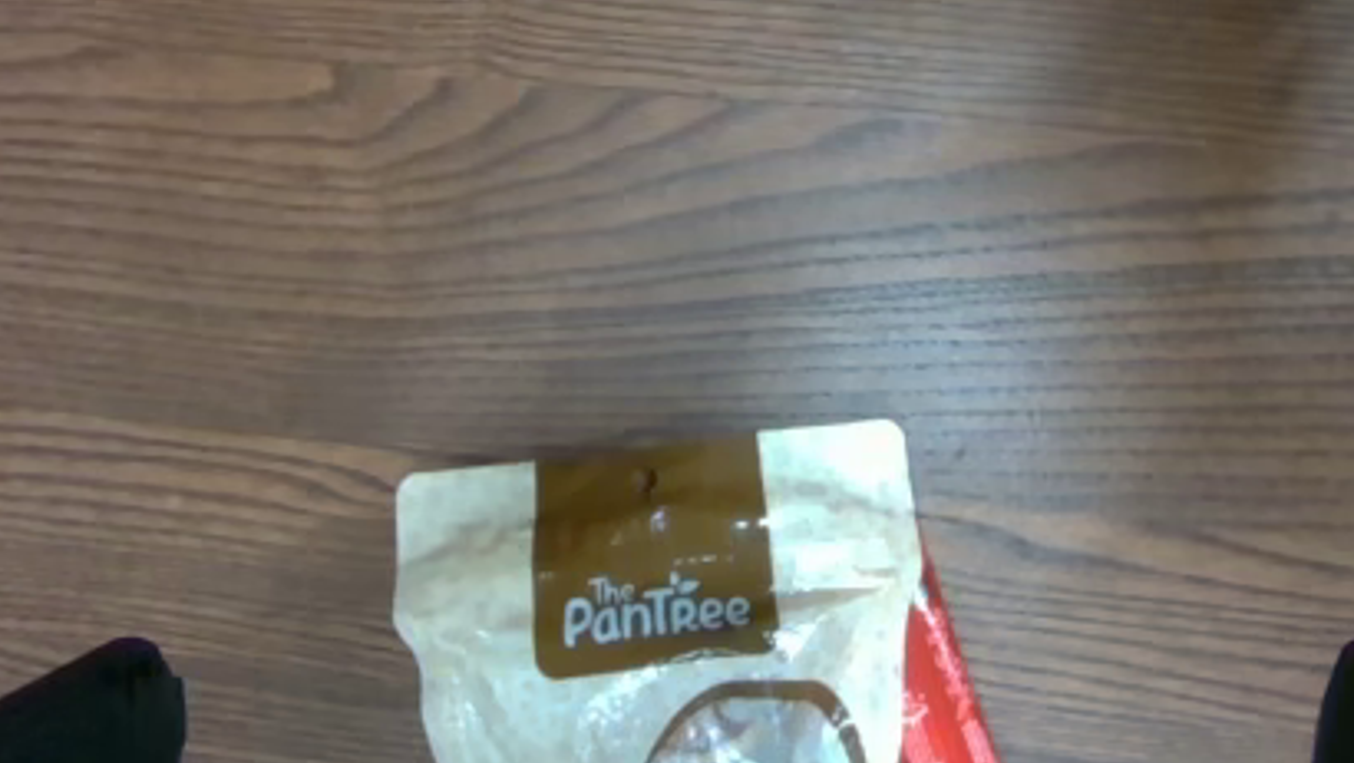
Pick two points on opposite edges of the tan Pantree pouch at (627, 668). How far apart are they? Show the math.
Physical size ≈ 14.2 cm
Opposite edges: (421, 668), (899, 668)
Size in pixels = 899 − 421 = 478 px
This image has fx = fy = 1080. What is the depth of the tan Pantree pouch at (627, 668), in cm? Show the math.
Distance = focal length × physical size / size in pixels = 1080 × 14.2 / 478 = 32.1 cm
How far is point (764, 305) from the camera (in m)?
0.340
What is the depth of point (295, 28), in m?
0.353
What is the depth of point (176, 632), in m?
0.336
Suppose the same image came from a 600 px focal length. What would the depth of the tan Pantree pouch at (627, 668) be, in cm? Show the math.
Distance = focal length × physical size / size in pixels = 600 × 14.2 / 478 = 17.8 cm
